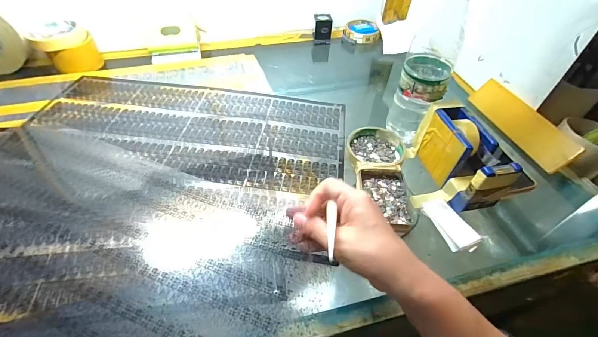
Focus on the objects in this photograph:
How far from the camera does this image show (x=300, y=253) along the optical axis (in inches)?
12.38

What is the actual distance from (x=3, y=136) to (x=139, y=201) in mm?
287

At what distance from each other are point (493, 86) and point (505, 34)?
86 millimetres

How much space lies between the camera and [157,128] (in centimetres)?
46.7

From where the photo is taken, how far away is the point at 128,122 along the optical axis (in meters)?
0.476

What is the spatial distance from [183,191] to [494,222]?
22.22 inches

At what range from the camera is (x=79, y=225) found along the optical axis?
345 millimetres

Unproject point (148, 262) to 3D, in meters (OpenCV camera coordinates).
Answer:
(-0.164, 0.102, 0.318)

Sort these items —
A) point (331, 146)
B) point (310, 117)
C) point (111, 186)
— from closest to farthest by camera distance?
1. point (111, 186)
2. point (331, 146)
3. point (310, 117)

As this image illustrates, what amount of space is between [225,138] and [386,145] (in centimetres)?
24.9

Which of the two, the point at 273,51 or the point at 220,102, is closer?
the point at 220,102

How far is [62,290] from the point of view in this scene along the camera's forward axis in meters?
0.300

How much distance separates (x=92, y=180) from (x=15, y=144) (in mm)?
169

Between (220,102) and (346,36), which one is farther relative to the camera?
(346,36)

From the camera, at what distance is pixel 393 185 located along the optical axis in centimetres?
40.9

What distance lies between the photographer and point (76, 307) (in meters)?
0.286

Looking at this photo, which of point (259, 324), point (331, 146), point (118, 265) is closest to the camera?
point (259, 324)

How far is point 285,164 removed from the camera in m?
0.422

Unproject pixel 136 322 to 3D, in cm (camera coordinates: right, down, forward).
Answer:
(-15.6, 14.9, 28.1)

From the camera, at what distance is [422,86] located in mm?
399

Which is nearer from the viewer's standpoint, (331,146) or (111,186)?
(111,186)

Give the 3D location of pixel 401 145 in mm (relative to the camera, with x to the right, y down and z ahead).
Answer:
(150, -34, 444)

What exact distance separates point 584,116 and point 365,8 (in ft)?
1.719
